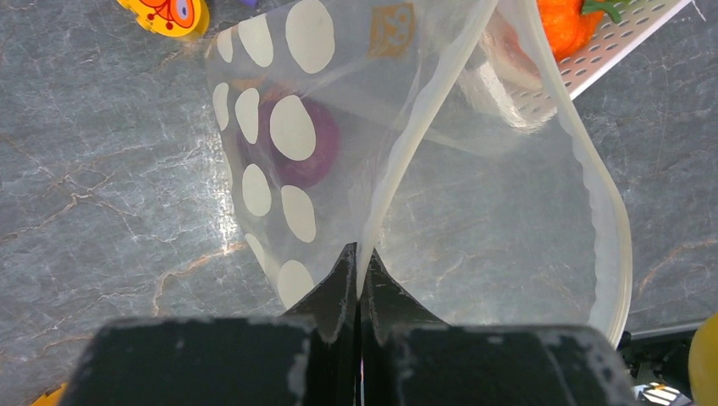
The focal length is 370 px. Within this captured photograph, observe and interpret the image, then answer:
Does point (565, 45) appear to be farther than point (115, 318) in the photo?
No

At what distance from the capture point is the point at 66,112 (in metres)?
0.270

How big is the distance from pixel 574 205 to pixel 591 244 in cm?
5.7

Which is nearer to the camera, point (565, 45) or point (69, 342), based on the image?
point (565, 45)

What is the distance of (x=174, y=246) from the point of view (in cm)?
31.6

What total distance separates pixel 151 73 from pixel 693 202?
0.584m

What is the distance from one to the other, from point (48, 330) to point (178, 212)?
15.4cm

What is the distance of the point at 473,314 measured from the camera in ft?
1.344

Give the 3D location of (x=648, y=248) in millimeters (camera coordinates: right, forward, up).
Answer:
(343, 439, -53)

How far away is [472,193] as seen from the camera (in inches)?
14.33

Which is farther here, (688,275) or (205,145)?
(688,275)

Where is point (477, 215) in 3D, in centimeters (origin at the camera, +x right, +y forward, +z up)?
(11.5, 37.3, -1.1)

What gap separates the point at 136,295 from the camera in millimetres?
321

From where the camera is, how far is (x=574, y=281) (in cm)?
42.8

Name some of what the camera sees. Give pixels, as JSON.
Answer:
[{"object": "yellow toy", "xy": [165, 12]}, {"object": "zipper", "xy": [597, 203]}]

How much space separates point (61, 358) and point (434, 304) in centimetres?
35.4

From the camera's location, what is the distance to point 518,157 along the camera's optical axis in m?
0.359

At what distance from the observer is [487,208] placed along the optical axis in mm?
373
